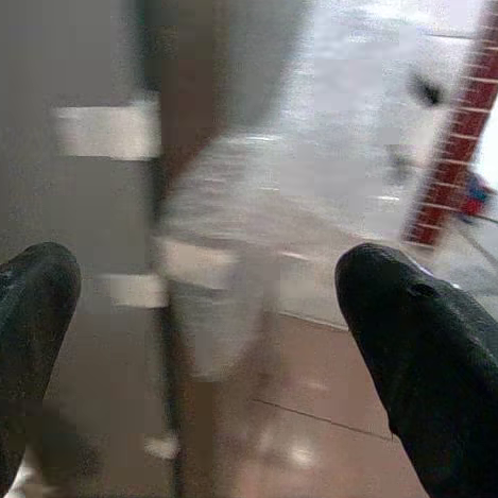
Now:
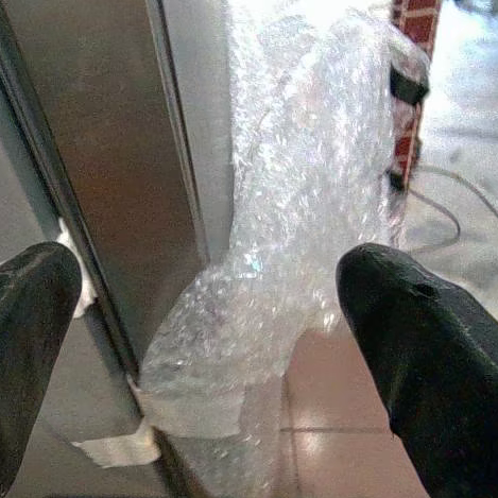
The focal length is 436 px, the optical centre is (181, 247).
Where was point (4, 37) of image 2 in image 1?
out of view
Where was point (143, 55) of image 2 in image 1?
out of view
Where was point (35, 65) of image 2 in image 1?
out of view
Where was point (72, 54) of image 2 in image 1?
out of view
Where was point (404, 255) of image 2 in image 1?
on the gripper
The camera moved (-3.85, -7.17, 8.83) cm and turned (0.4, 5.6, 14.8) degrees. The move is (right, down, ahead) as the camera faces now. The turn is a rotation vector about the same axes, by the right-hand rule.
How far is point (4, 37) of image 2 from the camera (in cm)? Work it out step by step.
In image 1: out of view, so can't triangulate
Depth ≈ 13.7 cm
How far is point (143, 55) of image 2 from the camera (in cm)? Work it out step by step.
In image 1: out of view, so can't triangulate
Depth ≈ 13.8 cm
